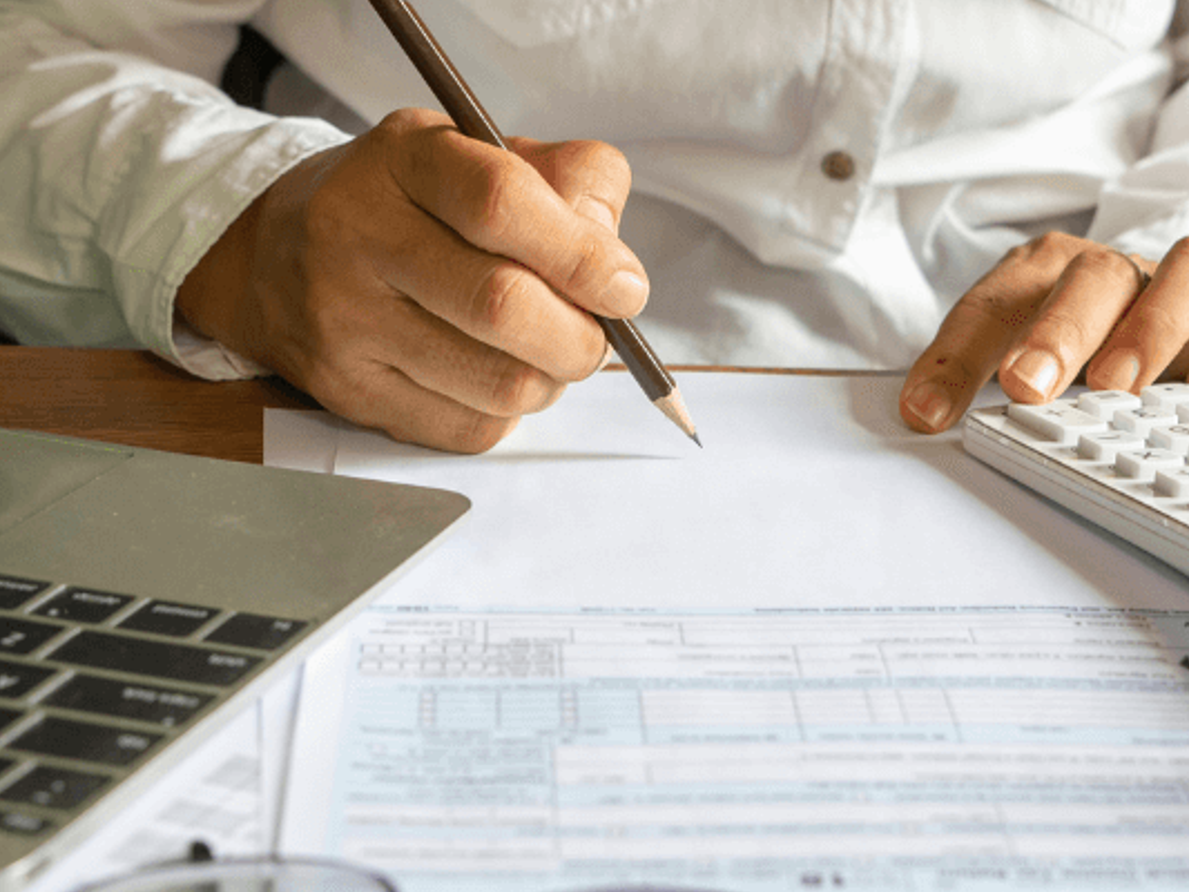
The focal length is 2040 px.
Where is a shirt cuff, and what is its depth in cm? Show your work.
Pixel: (201, 237)
Edge pixels: (150, 348), (284, 119)
Span in the image = sqrt((284 - 150)**2 + (348 - 119)**2) = 265 px
Real span ~ 6.7 cm
Depth = focal length * real span / span in the image = 2040 * 6.7 / 265 = 51.6 cm
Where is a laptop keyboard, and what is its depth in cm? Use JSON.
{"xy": [70, 681], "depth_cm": 32.0}
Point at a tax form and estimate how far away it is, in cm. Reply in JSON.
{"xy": [864, 719], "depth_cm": 33.7}
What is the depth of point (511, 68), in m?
0.634
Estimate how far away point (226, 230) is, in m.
0.517
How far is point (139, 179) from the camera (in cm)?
52.8
